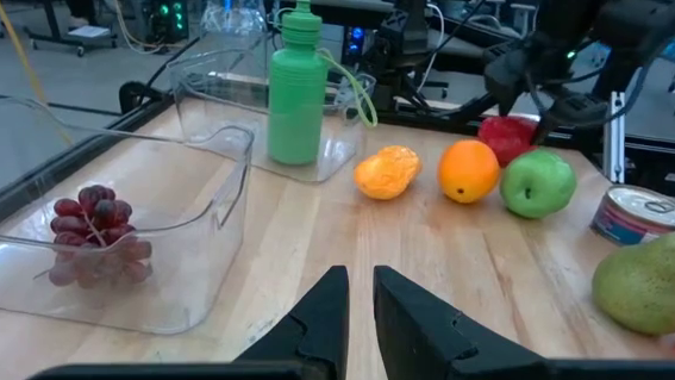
**To drag the green pear toward the middle of the image, which side of it do you hold, left or right?**
left

**To make the orange at pixel (469, 167) bump the green pear by a sideways shove, should the shove go rightward or leftward, as the camera sees it?**
rightward

**Counting pixel columns from the left edge, does the green apple come before the middle column?**
no

